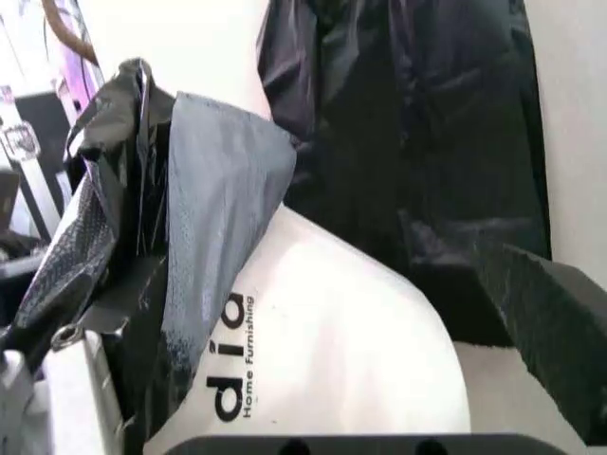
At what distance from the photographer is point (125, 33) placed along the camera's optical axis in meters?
0.604

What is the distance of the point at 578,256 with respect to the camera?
0.973 ft

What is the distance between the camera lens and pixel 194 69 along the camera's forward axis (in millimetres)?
525

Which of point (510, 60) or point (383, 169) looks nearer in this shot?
point (510, 60)

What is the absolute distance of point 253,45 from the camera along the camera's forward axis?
445mm

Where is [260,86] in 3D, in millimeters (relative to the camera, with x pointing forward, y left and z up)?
(459, 60, 161)

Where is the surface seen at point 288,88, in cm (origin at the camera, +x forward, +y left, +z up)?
(39.5, 1.5, 13.6)

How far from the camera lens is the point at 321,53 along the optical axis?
353 mm

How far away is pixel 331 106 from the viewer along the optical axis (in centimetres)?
36.5

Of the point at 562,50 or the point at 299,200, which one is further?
the point at 299,200

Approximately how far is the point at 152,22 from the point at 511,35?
22.05 inches

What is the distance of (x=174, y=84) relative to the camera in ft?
1.856

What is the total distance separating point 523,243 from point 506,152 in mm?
64

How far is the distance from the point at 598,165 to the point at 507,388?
0.202m

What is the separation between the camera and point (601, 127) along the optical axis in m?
0.265

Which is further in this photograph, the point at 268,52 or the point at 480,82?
the point at 268,52

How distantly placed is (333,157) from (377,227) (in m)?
0.085

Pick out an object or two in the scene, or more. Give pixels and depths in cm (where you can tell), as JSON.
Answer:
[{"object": "garbage bag", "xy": [204, 200]}, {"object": "trash bin", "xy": [455, 152], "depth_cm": 29.1}]
